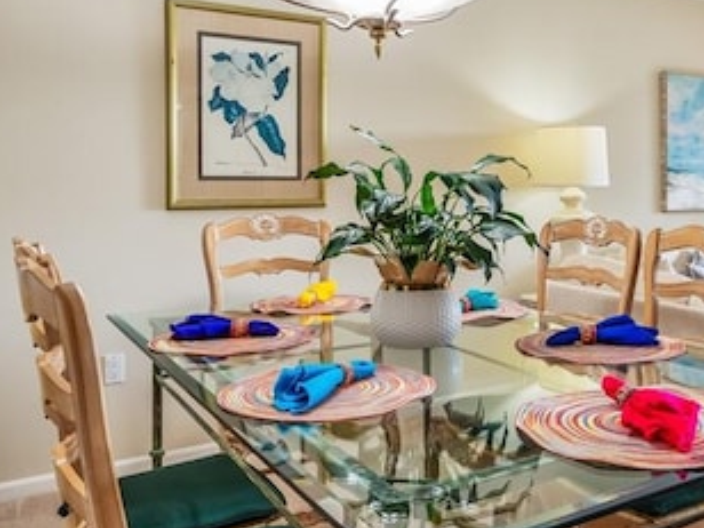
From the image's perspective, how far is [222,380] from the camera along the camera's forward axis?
1528 millimetres

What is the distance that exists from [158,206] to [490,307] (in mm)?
1515

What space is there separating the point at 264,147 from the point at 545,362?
196 cm

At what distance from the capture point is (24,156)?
2.89 meters

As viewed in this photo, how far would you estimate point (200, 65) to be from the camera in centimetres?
309

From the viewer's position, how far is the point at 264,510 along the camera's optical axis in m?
1.62

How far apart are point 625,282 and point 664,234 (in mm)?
204

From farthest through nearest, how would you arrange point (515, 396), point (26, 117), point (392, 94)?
point (392, 94) → point (26, 117) → point (515, 396)

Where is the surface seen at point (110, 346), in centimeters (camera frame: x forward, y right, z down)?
(311, -89, 30)

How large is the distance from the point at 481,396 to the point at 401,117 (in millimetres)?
2306

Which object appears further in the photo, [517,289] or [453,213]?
[517,289]

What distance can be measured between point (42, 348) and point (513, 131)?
275 cm

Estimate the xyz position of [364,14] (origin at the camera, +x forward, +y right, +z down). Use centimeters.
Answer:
(179, 3, -61)

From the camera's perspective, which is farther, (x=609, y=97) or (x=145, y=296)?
(x=609, y=97)

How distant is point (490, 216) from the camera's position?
1618mm

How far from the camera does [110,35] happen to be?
2954 millimetres

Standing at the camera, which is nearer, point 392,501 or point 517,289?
point 392,501

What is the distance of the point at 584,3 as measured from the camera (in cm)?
387

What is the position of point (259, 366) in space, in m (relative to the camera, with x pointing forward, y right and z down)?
(1.62, -0.18, 0.21)

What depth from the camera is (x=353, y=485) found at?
3.33ft

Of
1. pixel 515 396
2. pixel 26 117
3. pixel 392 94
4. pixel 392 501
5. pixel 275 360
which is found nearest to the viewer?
pixel 392 501

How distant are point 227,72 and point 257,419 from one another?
7.12 feet

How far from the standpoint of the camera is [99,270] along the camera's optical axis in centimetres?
303
